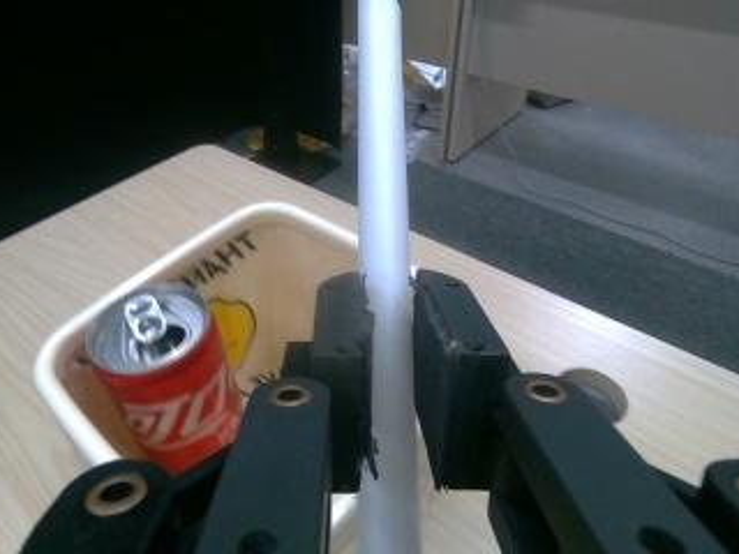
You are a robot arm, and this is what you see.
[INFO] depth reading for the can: 0.21 m
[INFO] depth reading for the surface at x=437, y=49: 1.66 m
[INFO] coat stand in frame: No
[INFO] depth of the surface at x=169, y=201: 0.55 m
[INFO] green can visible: No
